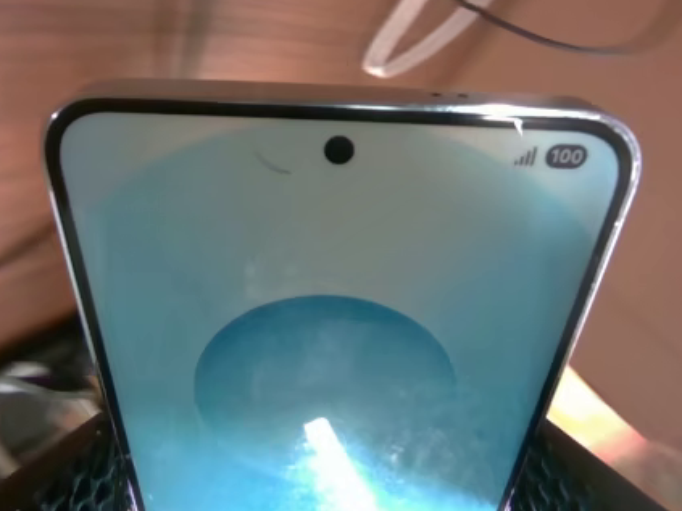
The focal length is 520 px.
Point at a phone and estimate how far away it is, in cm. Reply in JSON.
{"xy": [341, 242], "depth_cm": 6.8}
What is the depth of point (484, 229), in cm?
6.7
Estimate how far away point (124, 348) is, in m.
0.08
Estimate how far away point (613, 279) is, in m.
0.78
